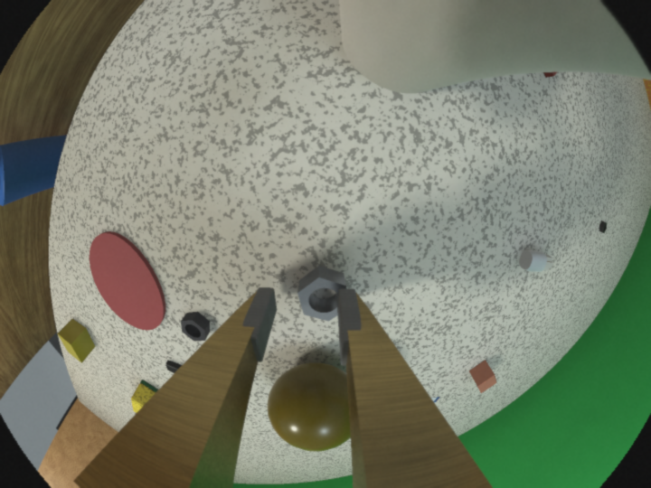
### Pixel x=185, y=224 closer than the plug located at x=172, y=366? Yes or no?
yes

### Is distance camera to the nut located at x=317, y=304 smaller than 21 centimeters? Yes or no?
yes

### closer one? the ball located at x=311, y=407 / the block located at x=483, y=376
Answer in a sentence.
Between the ball located at x=311, y=407 and the block located at x=483, y=376, the one that comes first in depth is the ball.

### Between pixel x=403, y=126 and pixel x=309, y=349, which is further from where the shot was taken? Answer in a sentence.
As for pixel x=309, y=349 and pixel x=403, y=126, the farther away is pixel x=309, y=349.

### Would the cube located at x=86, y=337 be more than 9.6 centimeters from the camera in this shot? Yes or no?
yes

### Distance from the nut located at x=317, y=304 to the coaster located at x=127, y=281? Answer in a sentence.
From the coaster located at x=127, y=281 to the nut located at x=317, y=304 it is 14.5 centimeters.

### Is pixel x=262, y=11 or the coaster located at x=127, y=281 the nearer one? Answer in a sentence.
Pixel x=262, y=11 and the coaster located at x=127, y=281 differ in depth, and the closer of them is pixel x=262, y=11.

